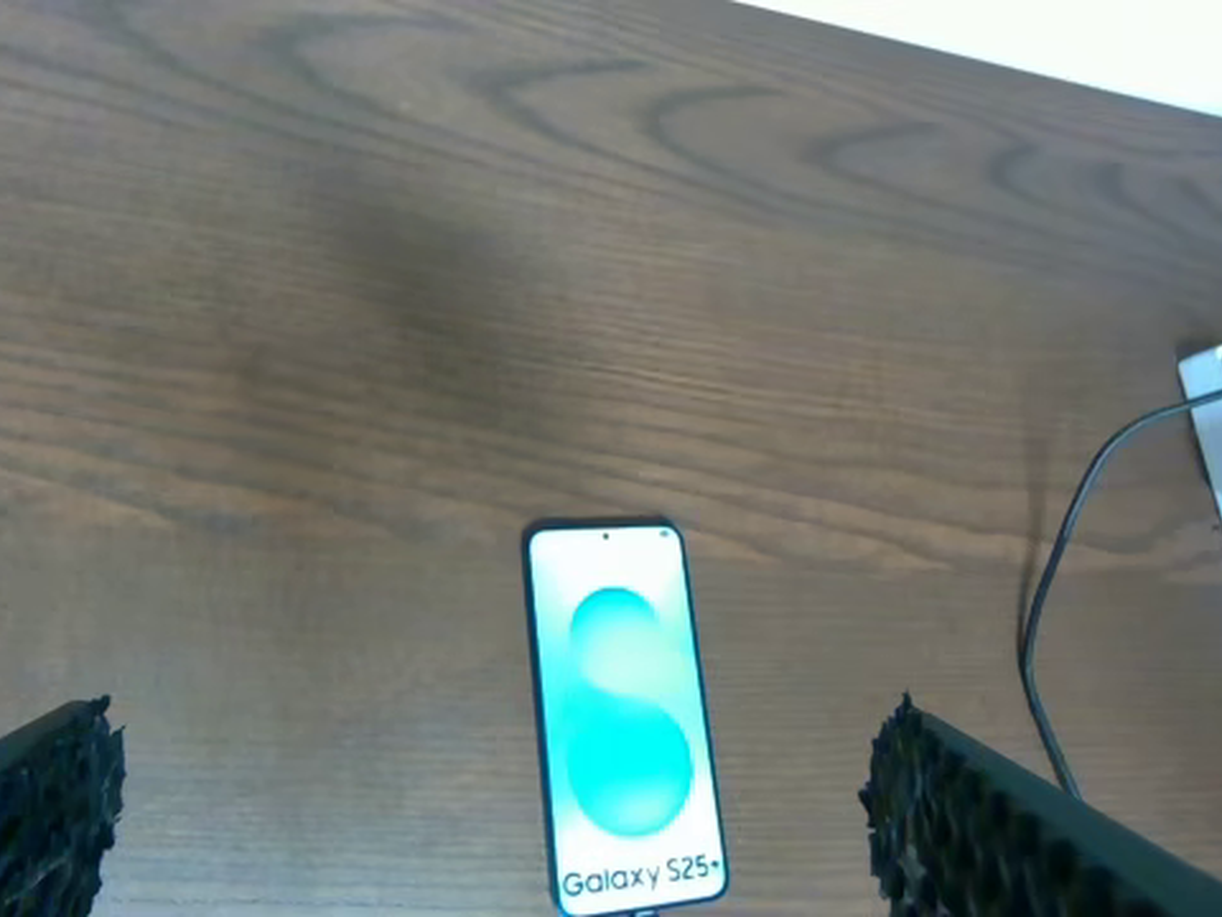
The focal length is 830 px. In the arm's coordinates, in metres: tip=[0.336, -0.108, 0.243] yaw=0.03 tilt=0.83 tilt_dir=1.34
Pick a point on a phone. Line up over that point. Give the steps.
Phone: at (625, 729)
Where the gripper would land: (323, 750)
Gap right in the image ≈ 0.124 m
Gap up in the image ≈ 0.010 m
Image right, in the arm's axes = (cos(yaw), sin(yaw)) = (cos(0.03), sin(0.03)) = (1.000, 0.030)
Image up, in the arm's axes = (-sin(yaw), cos(yaw)) = (-0.030, 1.000)
Move = gap right · image right + gap up · image up = 0.124 · (1.000, 0.030) + 0.010 · (-0.030, 1.000) = (0.124, 0.014) m
New position = tip + move = (0.336, -0.108) + (0.124, 0.014) = (0.460, -0.094) m
Distance to move = √(0.124² + 0.014²) = 0.125 m
Lined up before the move (within 0.02 m)? 0.125 ≥ 0.02, so no
